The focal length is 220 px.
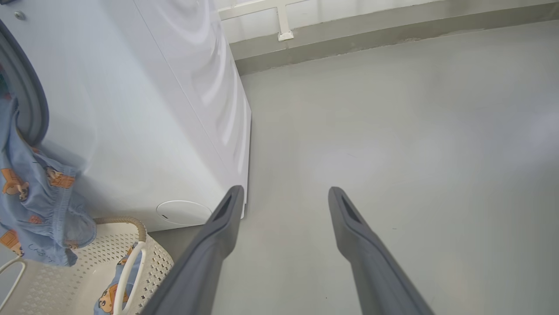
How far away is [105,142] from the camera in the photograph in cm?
29.2

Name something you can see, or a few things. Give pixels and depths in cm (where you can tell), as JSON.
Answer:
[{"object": "white bracket", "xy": [284, 26], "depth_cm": 98.3}, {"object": "basket", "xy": [79, 271], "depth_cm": 47.3}, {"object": "grey gasket", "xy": [30, 100]}]

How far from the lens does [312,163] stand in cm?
57.6

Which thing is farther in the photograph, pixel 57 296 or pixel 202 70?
pixel 57 296

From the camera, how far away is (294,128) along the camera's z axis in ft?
2.248

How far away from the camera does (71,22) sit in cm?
18.9

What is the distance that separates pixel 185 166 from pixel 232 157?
135 millimetres

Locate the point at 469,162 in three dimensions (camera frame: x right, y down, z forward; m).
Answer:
(0.445, -0.026, 0.480)

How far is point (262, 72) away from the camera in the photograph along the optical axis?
0.994 meters

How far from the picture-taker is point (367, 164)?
53.5cm

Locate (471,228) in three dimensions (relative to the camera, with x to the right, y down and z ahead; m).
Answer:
(0.368, 0.103, 0.391)

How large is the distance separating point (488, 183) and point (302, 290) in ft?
1.486

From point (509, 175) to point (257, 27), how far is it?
1.131m

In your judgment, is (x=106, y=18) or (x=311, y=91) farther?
(x=311, y=91)

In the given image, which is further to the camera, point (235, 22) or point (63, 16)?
point (235, 22)

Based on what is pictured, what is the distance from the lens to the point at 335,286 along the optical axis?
378 millimetres

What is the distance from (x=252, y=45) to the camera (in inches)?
40.94

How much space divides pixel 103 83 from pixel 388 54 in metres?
0.999
